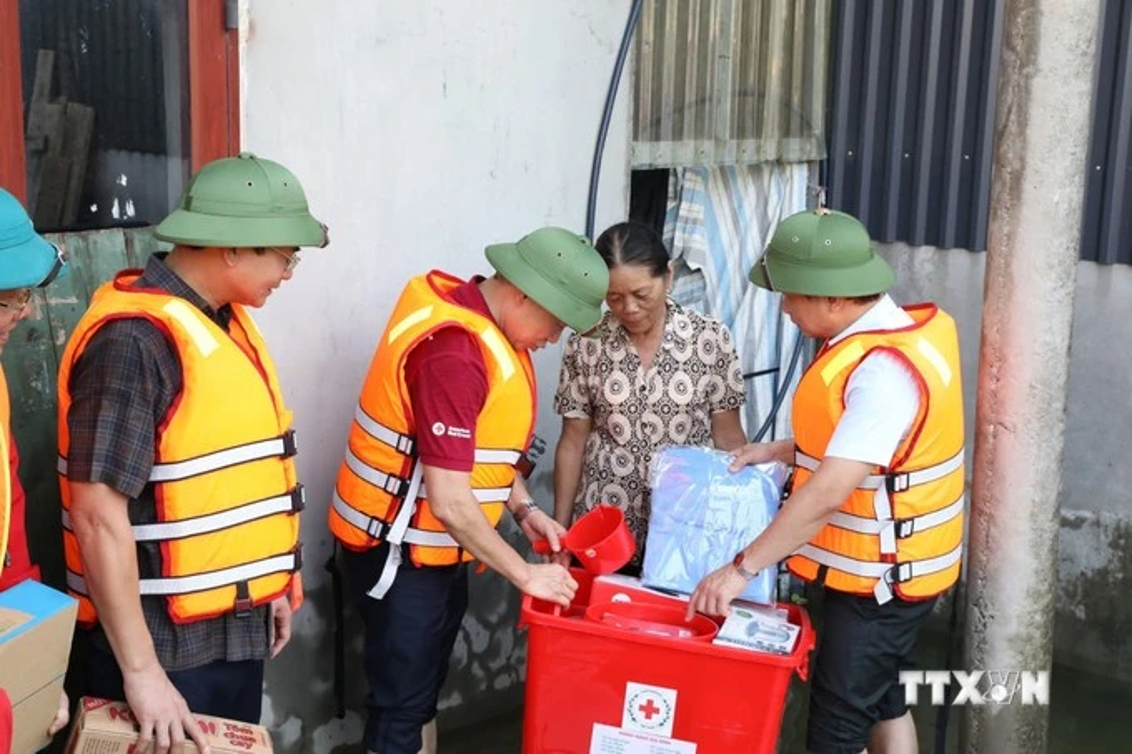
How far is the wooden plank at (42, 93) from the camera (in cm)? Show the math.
Opposite edges: (46, 49), (33, 151)
Real span ≈ 23.9 cm
Span in pixels = √((46 − 33)² + (151 − 49)²) = 103 px
Focal length ≈ 1390 px
Distance = focal length × real span ÷ span in pixels = 1390 × 23.9 ÷ 103 = 322.5 cm
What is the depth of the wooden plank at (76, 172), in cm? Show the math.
Opposite edges: (80, 103), (73, 227)
Real span ≈ 29.6 cm
Span in pixels = √((80 − 73)² + (227 − 103)²) = 124 px
Distance = focal length × real span ÷ span in pixels = 1390 × 29.6 ÷ 124 = 331.8 cm
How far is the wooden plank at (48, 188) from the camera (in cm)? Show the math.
Opposite edges: (56, 154), (46, 232)
Real span ≈ 18.3 cm
Span in pixels = √((56 − 46)² + (232 − 154)²) = 79 px
Distance = focal length × real span ÷ span in pixels = 1390 × 18.3 ÷ 79 = 322.0 cm
